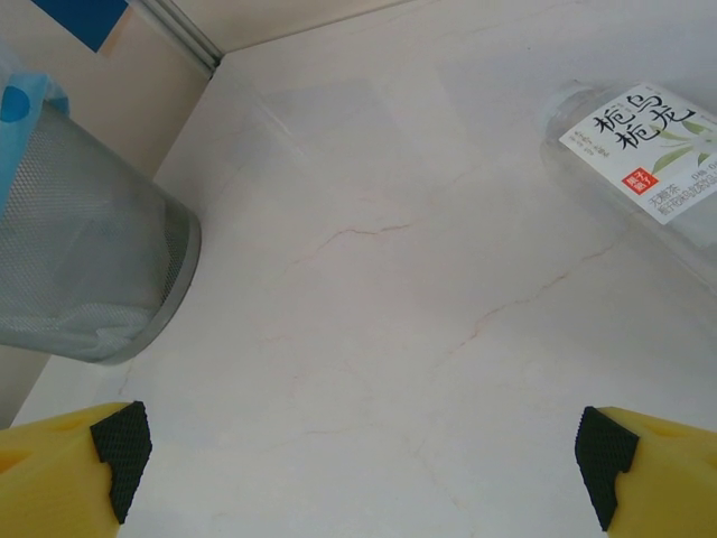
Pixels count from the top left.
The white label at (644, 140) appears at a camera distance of 223 mm.
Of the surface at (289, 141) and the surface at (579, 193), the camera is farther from the surface at (289, 141).
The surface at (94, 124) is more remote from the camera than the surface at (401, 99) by 235 mm.
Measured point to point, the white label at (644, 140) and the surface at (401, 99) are 246 mm apart.
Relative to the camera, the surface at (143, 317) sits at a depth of 452 mm.
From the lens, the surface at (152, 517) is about 359 mm away.
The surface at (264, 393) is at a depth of 352 mm.
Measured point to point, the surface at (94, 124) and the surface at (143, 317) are 381 mm apart.
